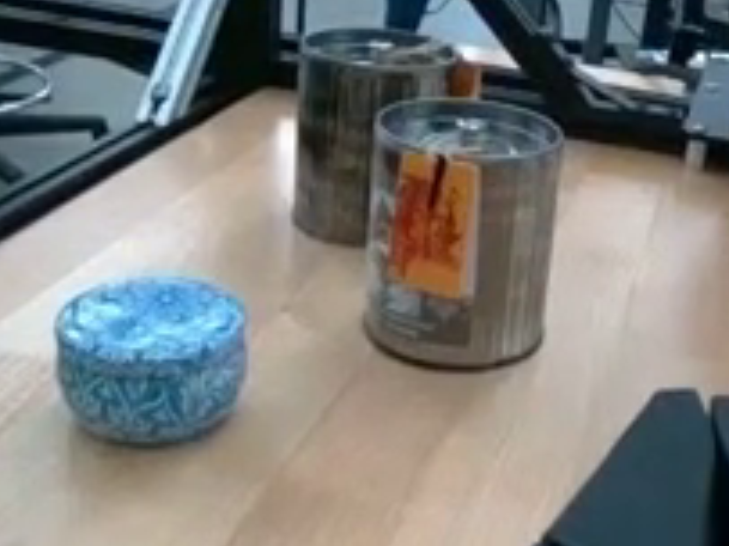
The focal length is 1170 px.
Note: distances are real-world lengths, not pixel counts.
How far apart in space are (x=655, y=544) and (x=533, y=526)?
0.315 meters

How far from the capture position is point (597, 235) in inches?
23.68

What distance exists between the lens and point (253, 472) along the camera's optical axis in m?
0.406

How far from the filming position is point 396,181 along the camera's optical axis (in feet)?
1.456

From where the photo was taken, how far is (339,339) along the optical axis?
0.492 m

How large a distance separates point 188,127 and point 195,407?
1.183 ft

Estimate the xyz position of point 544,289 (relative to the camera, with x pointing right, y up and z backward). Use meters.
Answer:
(0.075, -0.007, -0.478)

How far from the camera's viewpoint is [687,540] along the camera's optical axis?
0.240ft

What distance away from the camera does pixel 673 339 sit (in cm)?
49.9

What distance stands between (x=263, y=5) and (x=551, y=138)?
0.384 m

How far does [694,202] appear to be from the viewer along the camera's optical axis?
652 millimetres

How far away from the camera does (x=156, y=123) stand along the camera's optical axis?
0.724 m

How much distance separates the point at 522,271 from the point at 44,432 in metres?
0.180

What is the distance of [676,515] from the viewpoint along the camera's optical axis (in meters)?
0.077

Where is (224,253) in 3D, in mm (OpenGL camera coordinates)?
(-61, 9, -567)

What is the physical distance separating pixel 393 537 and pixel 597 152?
406 millimetres

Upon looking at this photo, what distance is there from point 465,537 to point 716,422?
290 millimetres

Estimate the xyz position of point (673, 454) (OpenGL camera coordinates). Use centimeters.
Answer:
(2.4, -1.4, -8.8)
